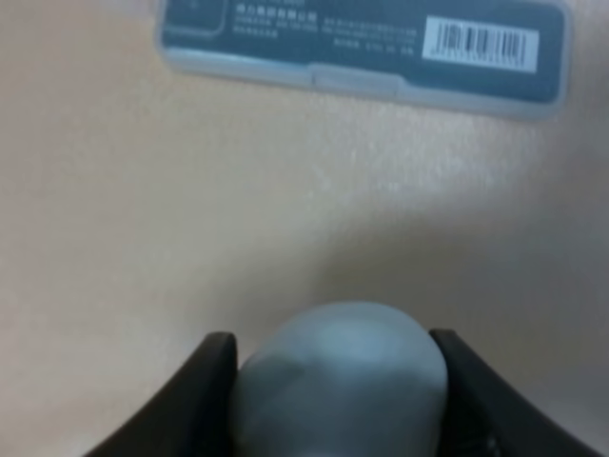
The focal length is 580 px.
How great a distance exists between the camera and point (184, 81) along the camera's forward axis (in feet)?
0.61

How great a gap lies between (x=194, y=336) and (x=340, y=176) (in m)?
0.07

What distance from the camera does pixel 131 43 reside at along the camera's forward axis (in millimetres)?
191

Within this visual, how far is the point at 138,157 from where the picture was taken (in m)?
0.18

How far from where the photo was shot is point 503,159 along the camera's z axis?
7.01 inches

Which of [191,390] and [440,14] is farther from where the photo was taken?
[440,14]

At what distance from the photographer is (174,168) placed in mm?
180

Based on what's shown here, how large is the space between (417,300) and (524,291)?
0.03 metres

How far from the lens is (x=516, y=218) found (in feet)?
0.57

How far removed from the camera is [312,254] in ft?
0.57

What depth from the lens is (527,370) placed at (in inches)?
6.40

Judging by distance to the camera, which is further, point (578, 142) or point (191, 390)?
point (578, 142)

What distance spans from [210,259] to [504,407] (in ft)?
0.35

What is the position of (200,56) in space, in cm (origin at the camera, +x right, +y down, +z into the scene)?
(-3.1, -5.1, 17.8)

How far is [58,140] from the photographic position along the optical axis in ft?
0.60

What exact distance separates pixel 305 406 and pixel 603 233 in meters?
0.12

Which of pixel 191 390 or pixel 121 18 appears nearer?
pixel 191 390

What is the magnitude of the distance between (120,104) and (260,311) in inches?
3.16

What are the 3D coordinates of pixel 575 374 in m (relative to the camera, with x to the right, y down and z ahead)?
(0.075, 0.042, 0.162)

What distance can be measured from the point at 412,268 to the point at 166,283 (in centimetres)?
7.3

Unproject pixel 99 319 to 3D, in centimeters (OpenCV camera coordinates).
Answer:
(-6.0, 2.8, 17.0)
